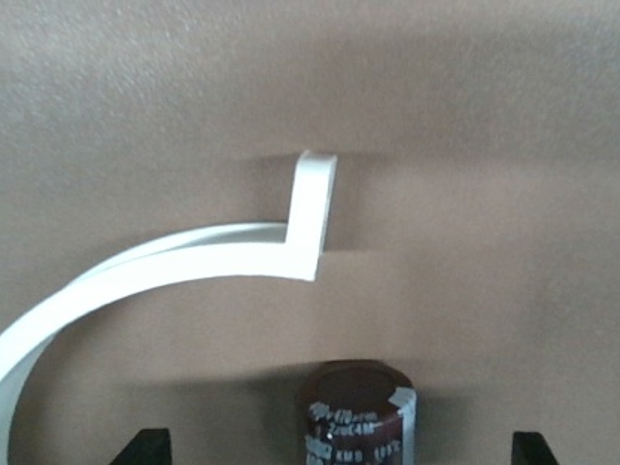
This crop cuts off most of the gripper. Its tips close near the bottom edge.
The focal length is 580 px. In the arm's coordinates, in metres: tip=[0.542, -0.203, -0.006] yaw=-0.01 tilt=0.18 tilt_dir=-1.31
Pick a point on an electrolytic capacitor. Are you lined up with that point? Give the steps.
Electrolytic capacitor: at (355, 464)
Going straight down, the gripper lands at: (341, 463)
Error right in the image ≈ 0.004 m
Error up in the image ≈ 0.021 m
Image right, in the arm's axes = (cos(yaw), sin(yaw)) = (cos(-0.01), sin(-0.01)) = (1.000, -0.010)
Image up, in the arm's axes = (-sin(yaw), cos(yaw)) = (0.010, 1.000)
Move = error right × image right + error up × image up = 0.004 × (1.000, -0.010) + 0.021 × (0.010, 1.000) = (0.004, 0.021) m
New position = tip + move = (0.542, -0.203) + (0.004, 0.021) = (0.546, -0.182) m
Length of the move = √(0.004² + 0.021²) = 0.021 m
Lined up (within 0.02 m)? 0.021 ≥ 0.02, so no
